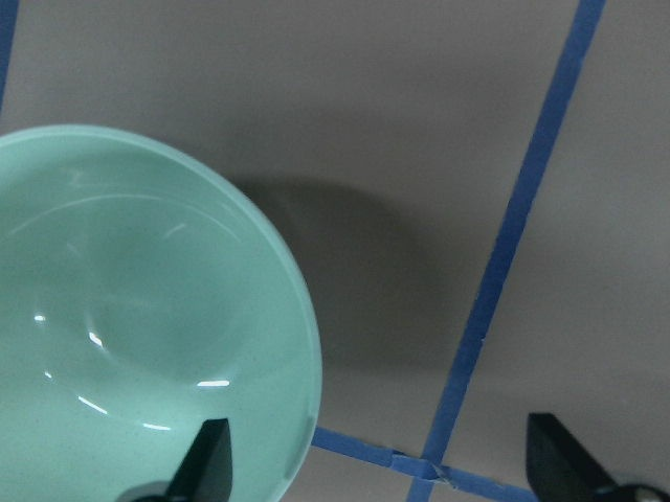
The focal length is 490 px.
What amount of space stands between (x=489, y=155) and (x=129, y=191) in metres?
0.147

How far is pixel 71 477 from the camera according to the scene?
0.649 ft

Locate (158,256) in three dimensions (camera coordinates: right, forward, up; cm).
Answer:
(-7.6, 20.5, -0.2)

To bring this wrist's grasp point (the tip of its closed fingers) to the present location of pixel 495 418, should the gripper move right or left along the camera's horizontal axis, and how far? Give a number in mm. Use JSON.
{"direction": "right", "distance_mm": 57}

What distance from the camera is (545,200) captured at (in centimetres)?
19.7

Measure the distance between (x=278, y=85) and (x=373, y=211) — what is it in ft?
0.211

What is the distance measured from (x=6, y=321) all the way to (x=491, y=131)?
0.211m

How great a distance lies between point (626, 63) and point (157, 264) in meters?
0.204

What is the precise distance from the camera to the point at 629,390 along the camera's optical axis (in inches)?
8.13

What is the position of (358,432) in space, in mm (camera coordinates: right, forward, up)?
(9, 218, -81)

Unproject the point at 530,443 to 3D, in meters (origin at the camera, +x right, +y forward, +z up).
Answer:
(0.057, 0.144, -0.057)

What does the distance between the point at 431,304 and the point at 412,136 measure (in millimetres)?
71

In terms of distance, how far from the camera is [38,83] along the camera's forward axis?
0.205m

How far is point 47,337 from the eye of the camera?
205 millimetres

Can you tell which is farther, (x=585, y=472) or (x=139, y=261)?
(x=139, y=261)

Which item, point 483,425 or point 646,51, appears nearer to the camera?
point 646,51

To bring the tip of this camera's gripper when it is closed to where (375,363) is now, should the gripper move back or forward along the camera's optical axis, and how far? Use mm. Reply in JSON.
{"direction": "forward", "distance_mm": 52}

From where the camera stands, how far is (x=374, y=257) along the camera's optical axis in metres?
0.206

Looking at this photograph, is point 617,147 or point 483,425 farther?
point 483,425

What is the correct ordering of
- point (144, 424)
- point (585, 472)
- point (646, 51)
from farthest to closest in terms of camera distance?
point (144, 424) → point (646, 51) → point (585, 472)

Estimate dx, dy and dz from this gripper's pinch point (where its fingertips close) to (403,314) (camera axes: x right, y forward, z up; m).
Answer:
(0.016, 0.048, 0.031)

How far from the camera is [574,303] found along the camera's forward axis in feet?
0.665

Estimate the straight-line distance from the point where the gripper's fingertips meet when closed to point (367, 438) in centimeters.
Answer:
6.4

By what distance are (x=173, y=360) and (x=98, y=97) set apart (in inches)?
4.57

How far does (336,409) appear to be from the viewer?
21.7 centimetres

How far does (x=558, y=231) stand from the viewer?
199 mm

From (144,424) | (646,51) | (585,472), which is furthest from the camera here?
(144,424)
